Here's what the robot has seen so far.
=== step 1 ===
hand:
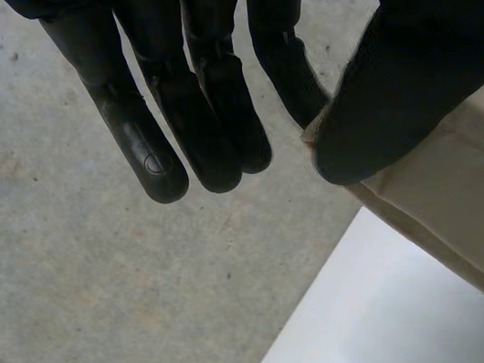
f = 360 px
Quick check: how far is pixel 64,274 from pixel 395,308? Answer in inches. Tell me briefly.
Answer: Straight-line distance, pixel 64,274 to pixel 395,308: 15.4 inches.
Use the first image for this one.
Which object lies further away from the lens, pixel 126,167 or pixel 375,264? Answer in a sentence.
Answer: Between pixel 126,167 and pixel 375,264, the greater distance from the camera belongs to pixel 126,167.
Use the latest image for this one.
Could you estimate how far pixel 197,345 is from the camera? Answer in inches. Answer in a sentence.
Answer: Pixel 197,345 appears at a camera distance of 18.2 inches.
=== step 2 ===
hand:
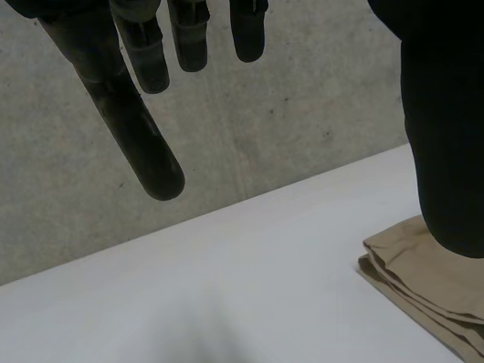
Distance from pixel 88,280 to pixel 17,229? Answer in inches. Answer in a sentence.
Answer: distance from pixel 17,229 to pixel 88,280 is roughly 6.3 inches
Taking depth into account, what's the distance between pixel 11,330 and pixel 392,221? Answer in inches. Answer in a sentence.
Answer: distance from pixel 11,330 to pixel 392,221 is roughly 20.8 inches
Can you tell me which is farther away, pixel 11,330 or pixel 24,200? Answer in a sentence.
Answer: Of pixel 11,330 and pixel 24,200, the one farther from the camera is pixel 24,200.
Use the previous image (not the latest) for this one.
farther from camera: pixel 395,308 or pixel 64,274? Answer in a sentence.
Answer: Of the pair pixel 395,308 and pixel 64,274, the one farther out is pixel 64,274.
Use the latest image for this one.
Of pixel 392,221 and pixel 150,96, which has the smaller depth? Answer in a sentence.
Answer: In the depth comparison of pixel 392,221 and pixel 150,96, the closer one is pixel 392,221.
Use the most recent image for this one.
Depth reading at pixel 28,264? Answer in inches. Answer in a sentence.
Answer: Pixel 28,264 lies at roughly 24.0 inches from the camera.
